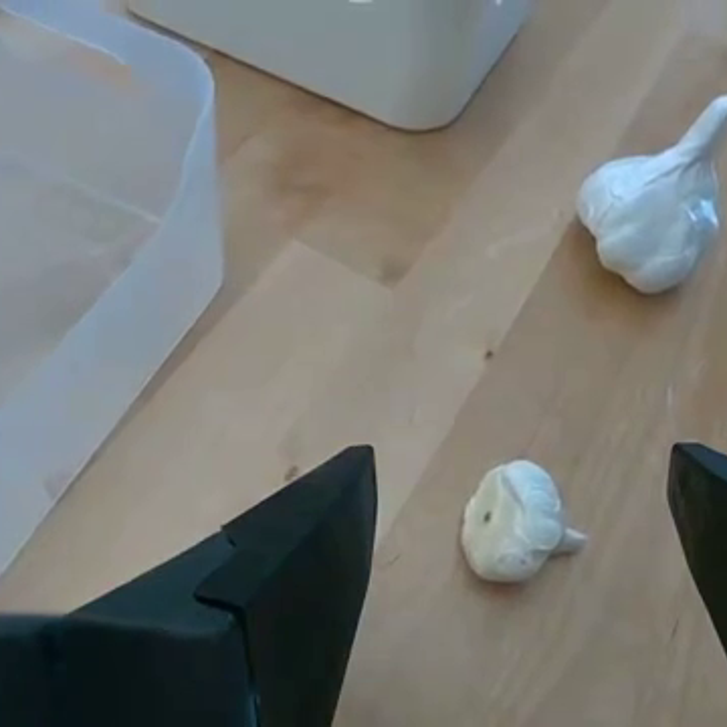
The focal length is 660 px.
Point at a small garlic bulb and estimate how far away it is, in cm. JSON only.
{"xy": [513, 520], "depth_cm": 19.3}
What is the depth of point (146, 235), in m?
0.25
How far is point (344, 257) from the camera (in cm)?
26.1
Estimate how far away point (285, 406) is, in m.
0.23
